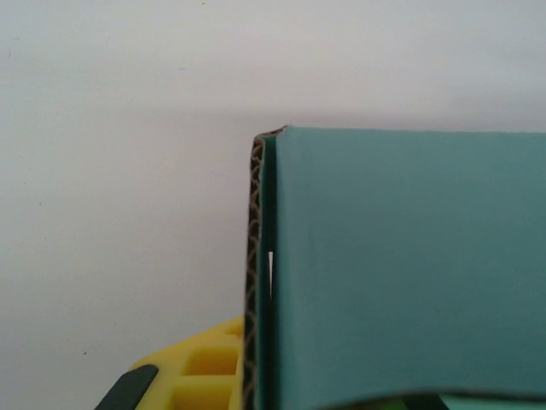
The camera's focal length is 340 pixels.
What depth does the camera see the surface at (145, 86) at? The depth is 21.4 cm.
For the surface at (158, 96) and the surface at (235, 284), whose distance to the camera is larger? the surface at (158, 96)
Is it more than 10 cm from the camera to the surface at (235, 225)? Reply YES or NO. YES
Need depth of the surface at (299, 56) from the camera. Roughly 24.1 cm.
Is the surface at (72, 288) less than 20 cm away from where the picture was taken? Reply YES or NO. YES
Please determine how far apart the surface at (235, 225) and the surface at (62, 394) are. Around 10.9 cm, point to point.
